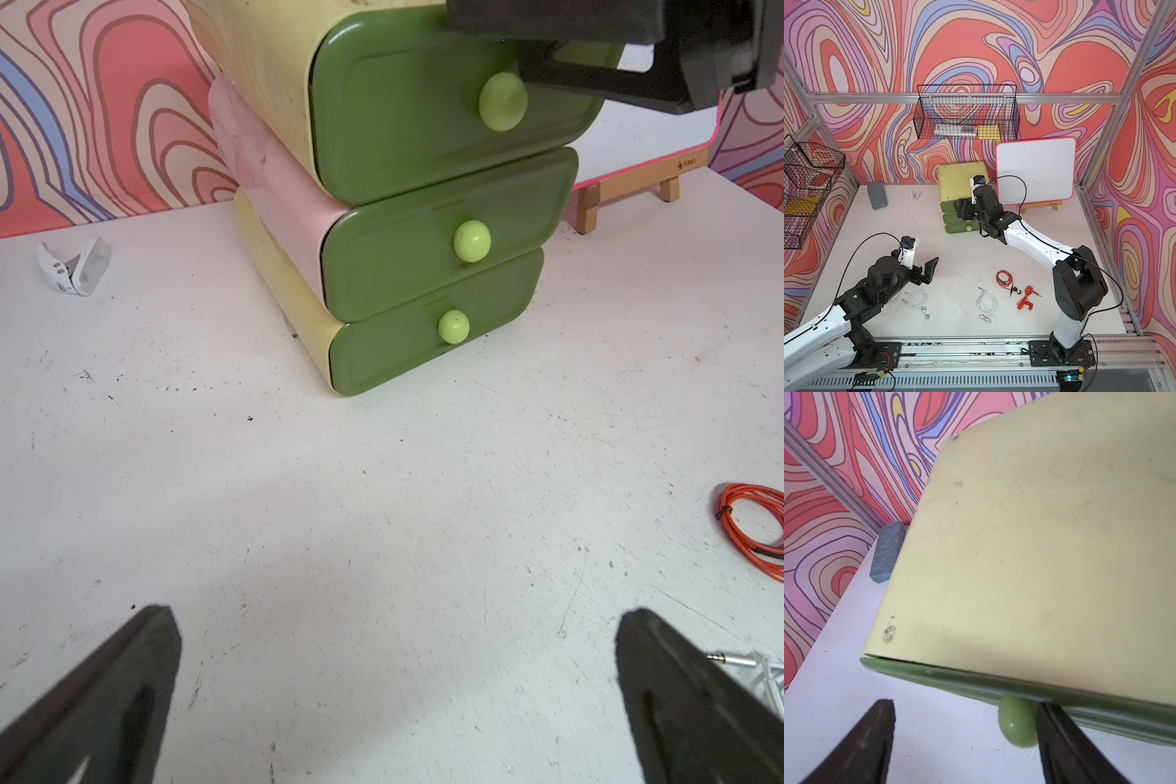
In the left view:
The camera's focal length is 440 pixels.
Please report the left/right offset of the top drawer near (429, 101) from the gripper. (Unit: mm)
Right 11 millimeters.

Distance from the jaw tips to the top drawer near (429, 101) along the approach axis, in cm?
~17.8 centimeters.

